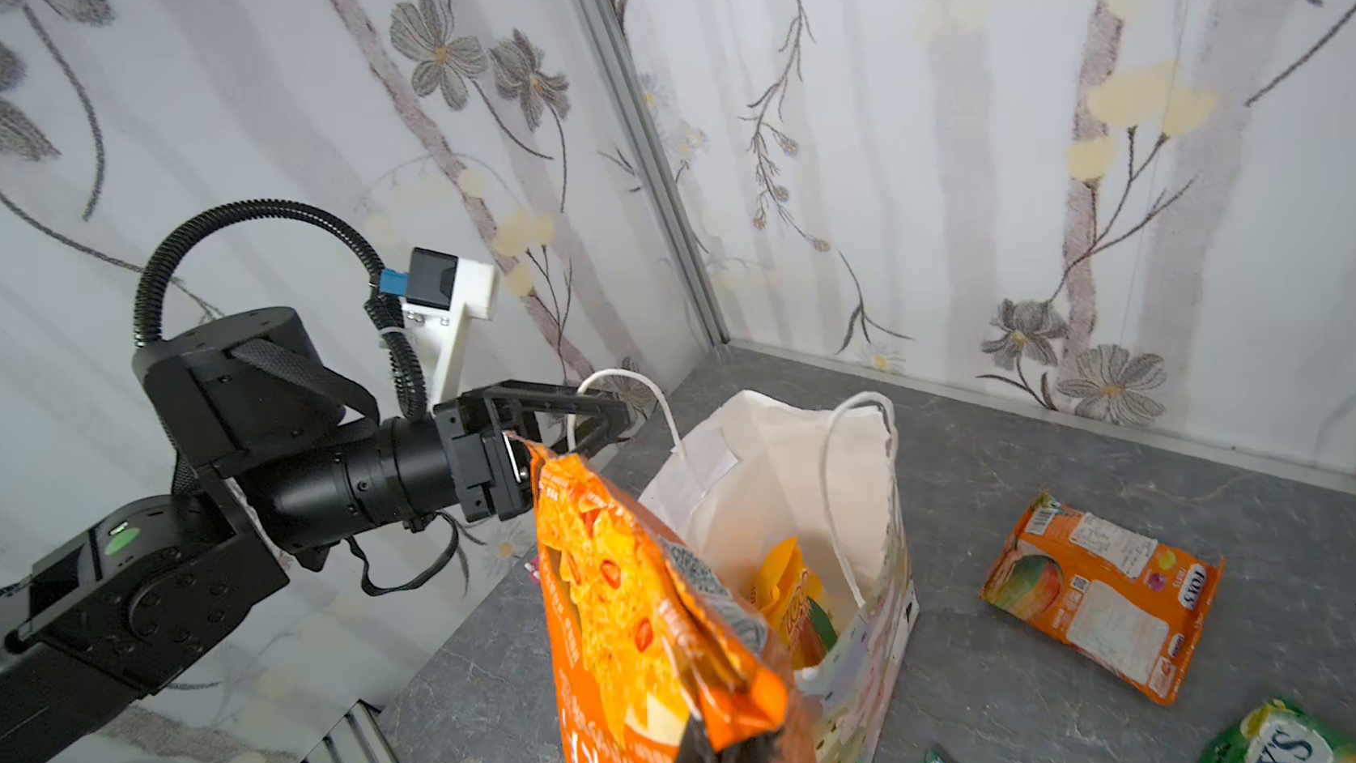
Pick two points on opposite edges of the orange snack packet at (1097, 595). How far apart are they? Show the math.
True span ≈ 11.6 cm
Edge pixels: (1077, 650), (1122, 528)
Span in the image = √((1122 - 1077)² + (650 - 528)²) = 130 px
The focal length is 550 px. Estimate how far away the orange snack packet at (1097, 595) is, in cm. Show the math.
Depth = focal length · true span / span in the image = 550 · 11.6 / 130 = 49.1 cm
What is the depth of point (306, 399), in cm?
29.1
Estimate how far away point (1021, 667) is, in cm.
48.6
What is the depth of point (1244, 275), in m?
0.48
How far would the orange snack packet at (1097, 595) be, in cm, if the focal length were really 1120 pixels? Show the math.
Depth = focal length · true span / span in the image = 1120 · 11.6 / 130 = 99.9 cm
